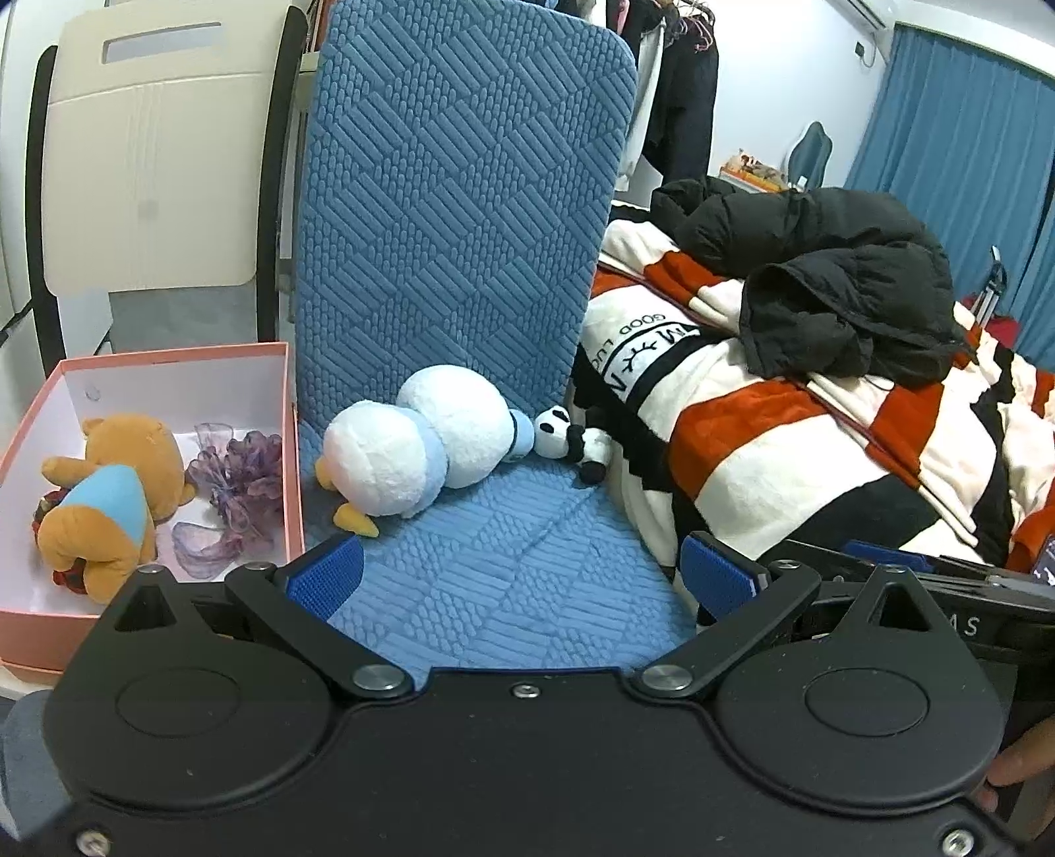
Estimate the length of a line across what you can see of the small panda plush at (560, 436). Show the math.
Physical size ≈ 11.3 cm
Endpoints: (534, 420), (607, 465)
Apparent size = √((607 − 534)² + (465 − 420)²) = 86 px
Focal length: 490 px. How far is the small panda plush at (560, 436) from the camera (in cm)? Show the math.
Distance from the camera = focal length × physical size ÷ apparent size = 490 × 11.3 ÷ 86 = 64.4 cm
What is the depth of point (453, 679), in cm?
6.4
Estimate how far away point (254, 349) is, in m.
0.503
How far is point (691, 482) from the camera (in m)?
0.525
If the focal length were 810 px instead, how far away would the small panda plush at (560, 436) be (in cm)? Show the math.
Distance from the camera = focal length × physical size ÷ apparent size = 810 × 11.3 ÷ 86 = 106.4 cm
